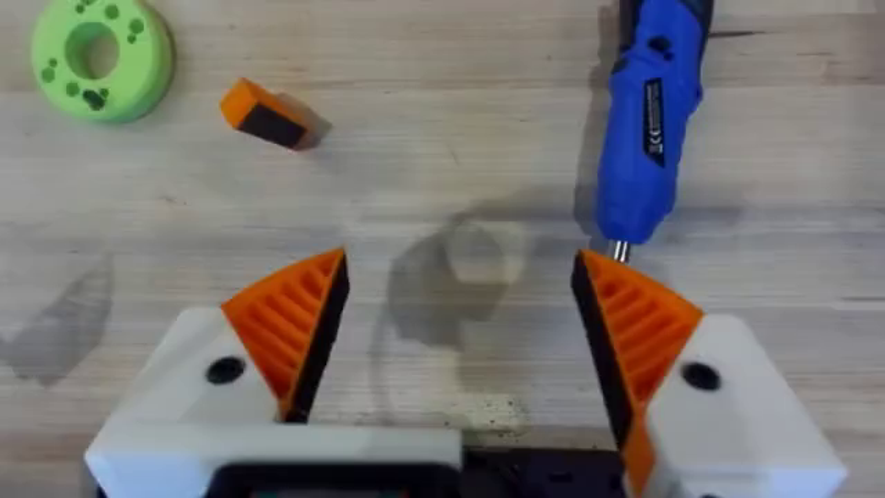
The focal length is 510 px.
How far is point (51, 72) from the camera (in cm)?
34.1
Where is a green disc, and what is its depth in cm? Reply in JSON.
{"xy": [115, 97], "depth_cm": 33.4}
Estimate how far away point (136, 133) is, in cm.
35.4
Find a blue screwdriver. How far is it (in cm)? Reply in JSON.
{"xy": [656, 89], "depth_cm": 29.4}
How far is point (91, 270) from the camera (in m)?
0.36
